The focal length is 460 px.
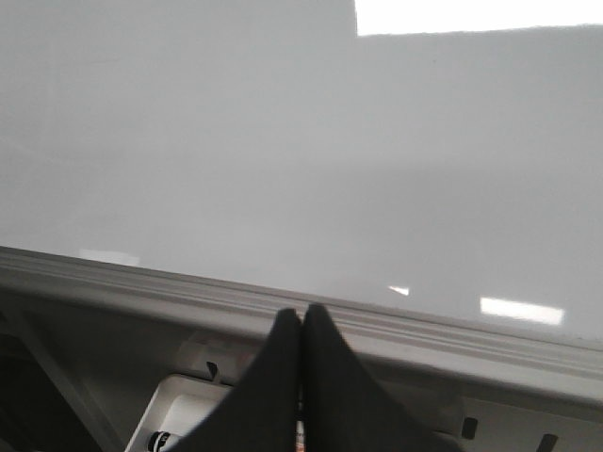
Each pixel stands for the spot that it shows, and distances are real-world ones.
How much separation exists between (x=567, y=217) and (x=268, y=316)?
0.157 meters

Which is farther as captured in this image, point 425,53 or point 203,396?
point 203,396

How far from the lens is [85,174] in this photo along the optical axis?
285 millimetres

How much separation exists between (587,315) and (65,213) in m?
0.292

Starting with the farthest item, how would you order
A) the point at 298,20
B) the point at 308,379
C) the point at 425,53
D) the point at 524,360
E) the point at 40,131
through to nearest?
the point at 40,131 → the point at 298,20 → the point at 425,53 → the point at 524,360 → the point at 308,379

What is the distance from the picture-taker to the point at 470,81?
233 millimetres

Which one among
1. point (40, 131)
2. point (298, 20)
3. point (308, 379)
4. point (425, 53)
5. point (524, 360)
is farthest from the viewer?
point (40, 131)

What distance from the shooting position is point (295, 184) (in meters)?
0.253

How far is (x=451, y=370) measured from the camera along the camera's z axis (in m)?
0.222

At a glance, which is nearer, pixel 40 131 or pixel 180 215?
pixel 180 215

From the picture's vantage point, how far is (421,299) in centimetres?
23.6

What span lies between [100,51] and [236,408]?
28.2cm

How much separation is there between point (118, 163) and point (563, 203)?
0.802 ft

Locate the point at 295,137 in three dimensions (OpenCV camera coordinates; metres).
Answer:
(-0.006, -0.044, 0.256)

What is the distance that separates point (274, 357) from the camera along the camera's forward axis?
0.088 m

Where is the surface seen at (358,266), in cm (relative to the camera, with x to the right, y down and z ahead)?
(2.8, 2.7, 24.4)

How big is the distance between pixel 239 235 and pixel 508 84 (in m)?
0.159

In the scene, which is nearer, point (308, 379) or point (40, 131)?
point (308, 379)

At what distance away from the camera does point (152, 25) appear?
0.931 ft

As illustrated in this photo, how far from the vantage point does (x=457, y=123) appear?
234 millimetres

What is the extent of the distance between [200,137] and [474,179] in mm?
154

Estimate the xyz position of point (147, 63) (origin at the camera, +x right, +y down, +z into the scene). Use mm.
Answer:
(-96, -93, 282)

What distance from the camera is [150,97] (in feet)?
0.916
